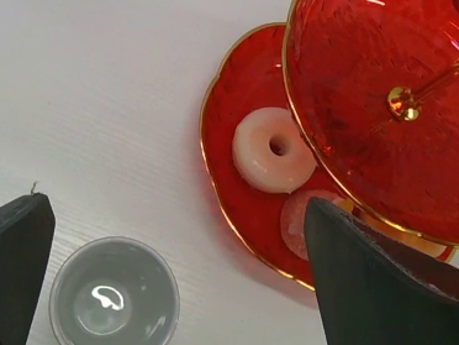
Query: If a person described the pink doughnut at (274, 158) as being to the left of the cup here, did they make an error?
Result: yes
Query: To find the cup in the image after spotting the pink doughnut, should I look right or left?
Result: left
